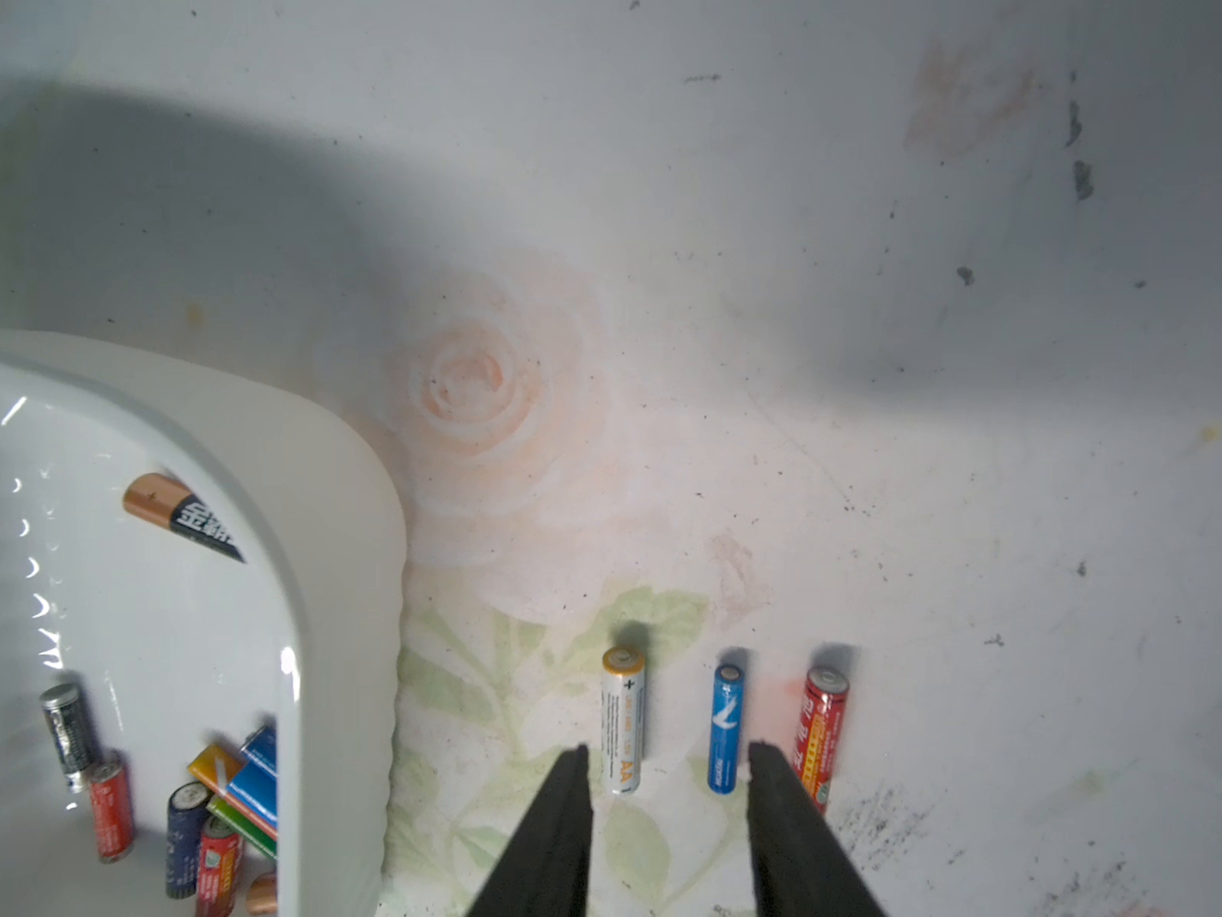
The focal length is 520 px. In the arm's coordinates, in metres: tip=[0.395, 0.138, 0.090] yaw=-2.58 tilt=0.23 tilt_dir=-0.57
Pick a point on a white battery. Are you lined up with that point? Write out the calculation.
White battery: at (621, 660)
Going straight down, the gripper lands at: (679, 570)
Offset right in the image ≈ -0.018 m
Offset up in the image ≈ -0.027 m
Image right, in the arm's axes = (cos(yaw), sin(yaw)) = (cos(-2.58), sin(-2.58)) = (-0.846, -0.533)
Image up, in the arm's axes = (-sin(yaw), cos(yaw)) = (0.533, -0.846)
Move = offset right × image right + offset up × image up = -0.018 × (-0.846, -0.533) + (-0.027) × (0.533, -0.846) = (0.001, 0.032) m
Goal = tip + move = (0.395, 0.138) + (0.001, 0.032) = (0.396, 0.170) m
Length of the move = √(0.001² + 0.032²) = 0.032 m
Lined up (within 0.02 m)? 0.032 ≥ 0.02, so no
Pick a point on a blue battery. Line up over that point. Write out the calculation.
Blue battery: at (728, 676)
Going straight down, the gripper lands at: (679, 570)
Offset right in the image ≈ 0.017 m
Offset up in the image ≈ -0.032 m
Image right, in the arm's axes = (cos(yaw), sin(yaw)) = (cos(-2.58), sin(-2.58)) = (-0.846, -0.533)
Image up, in the arm's axes = (-sin(yaw), cos(yaw)) = (0.533, -0.846)
Move = offset right × image right + offset up × image up = 0.017 × (-0.846, -0.533) + (-0.032) × (0.533, -0.846) = (-0.031, 0.018) m
Goal = tip + move = (0.395, 0.138) + (-0.031, 0.018) = (0.364, 0.156) m
Length of the move = √((-0.031)² + 0.018²) = 0.036 m
Lined up to begin with (within 0.02 m)? 0.036 ≥ 0.02, so no
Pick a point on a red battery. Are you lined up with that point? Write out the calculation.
Red battery: at (107, 778)
Going straight down, the gripper lands at: (679, 570)
Offset right in the image ≈ -0.230 m
Offset up in the image ≈ -0.093 m
Image right, in the arm's axes = (cos(yaw), sin(yaw)) = (cos(-2.58), sin(-2.58)) = (-0.846, -0.533)
Image up, in the arm's axes = (-sin(yaw), cos(yaw)) = (0.533, -0.846)
Move = offset right × image right + offset up × image up = -0.230 × (-0.846, -0.533) + (-0.093) × (0.533, -0.846) = (0.145, 0.201) m
Goal = tip + move = (0.395, 0.138) + (0.145, 0.201) = (0.540, 0.339) m
Length of the move = √(0.145² + 0.201²) = 0.248 m
Lined up (within 0.02 m)? 0.248 ≥ 0.02, so no
